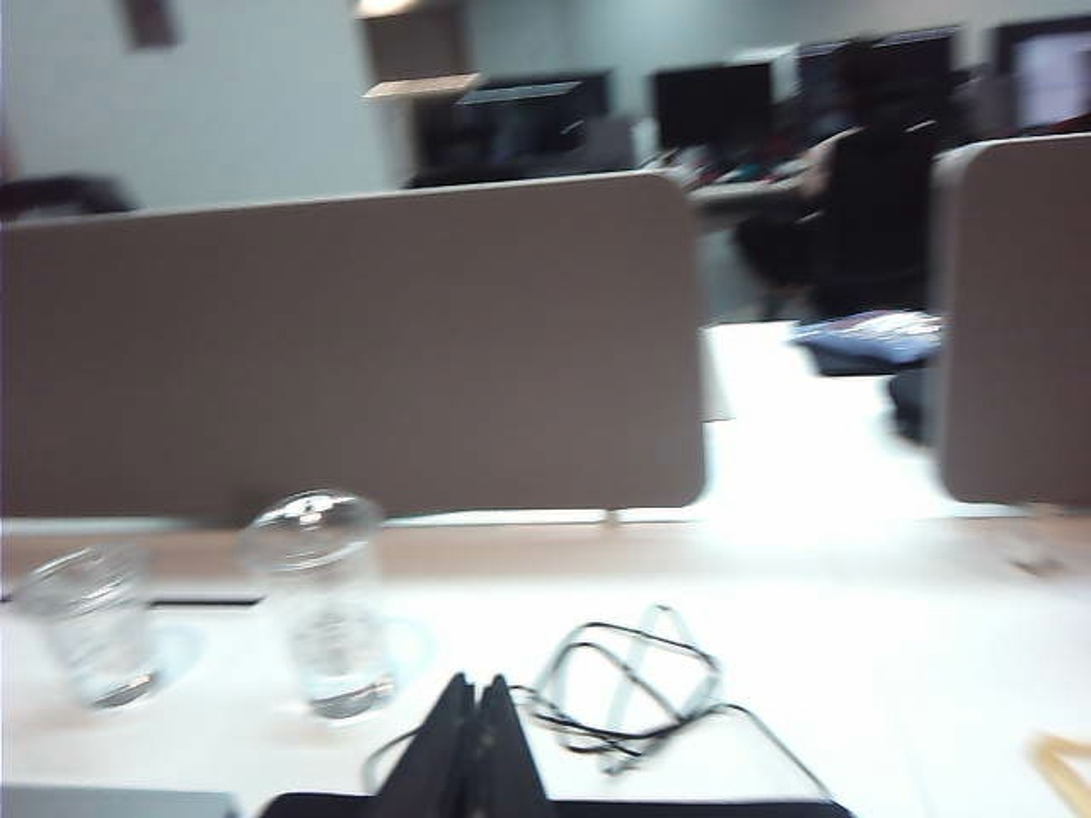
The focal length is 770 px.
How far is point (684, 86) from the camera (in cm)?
386.2
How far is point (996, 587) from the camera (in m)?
0.640
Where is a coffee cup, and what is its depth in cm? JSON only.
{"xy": [94, 622], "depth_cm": 56.1}
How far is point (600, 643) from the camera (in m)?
0.618
